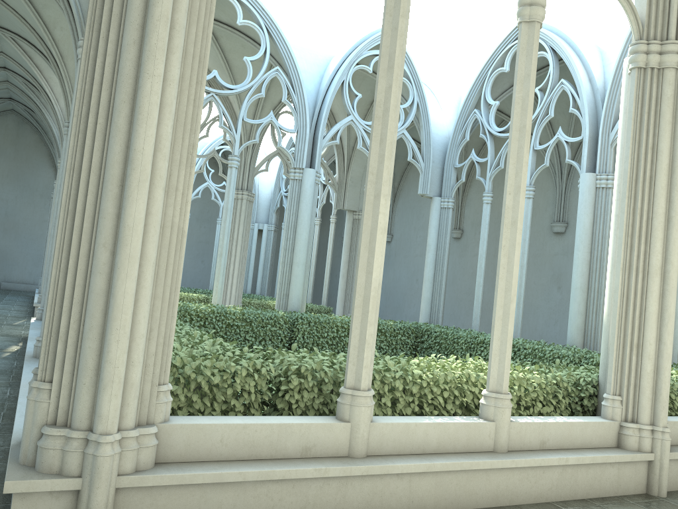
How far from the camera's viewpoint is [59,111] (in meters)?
18.8

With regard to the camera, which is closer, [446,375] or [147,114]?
[147,114]

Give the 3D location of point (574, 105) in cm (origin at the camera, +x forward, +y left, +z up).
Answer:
(1153, -462, 293)

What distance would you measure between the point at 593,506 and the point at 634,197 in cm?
271

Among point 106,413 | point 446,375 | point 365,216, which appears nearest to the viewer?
point 106,413

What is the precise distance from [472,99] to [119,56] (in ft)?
40.0

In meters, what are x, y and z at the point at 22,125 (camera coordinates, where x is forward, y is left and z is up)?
(25.85, 13.92, 5.67)

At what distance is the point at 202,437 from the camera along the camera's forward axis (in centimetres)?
353

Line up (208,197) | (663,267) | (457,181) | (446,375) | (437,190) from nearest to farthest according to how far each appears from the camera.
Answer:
(446,375) < (663,267) < (437,190) < (457,181) < (208,197)

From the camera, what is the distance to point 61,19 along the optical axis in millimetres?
14007

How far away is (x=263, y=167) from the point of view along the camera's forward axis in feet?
89.8

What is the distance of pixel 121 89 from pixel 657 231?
461 centimetres

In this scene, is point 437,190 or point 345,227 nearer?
point 437,190

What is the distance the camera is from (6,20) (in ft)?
51.5

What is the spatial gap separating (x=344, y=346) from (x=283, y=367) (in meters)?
8.07

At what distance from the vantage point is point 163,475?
10.6 feet

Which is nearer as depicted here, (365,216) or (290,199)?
(365,216)

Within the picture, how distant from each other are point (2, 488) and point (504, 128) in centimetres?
1190

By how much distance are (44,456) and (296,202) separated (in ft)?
33.3

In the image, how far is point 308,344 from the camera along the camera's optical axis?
472 inches

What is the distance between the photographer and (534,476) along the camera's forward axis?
4.54m

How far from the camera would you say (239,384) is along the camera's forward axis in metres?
4.08

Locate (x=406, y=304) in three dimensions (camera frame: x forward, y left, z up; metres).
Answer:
(23.23, -2.66, -1.98)
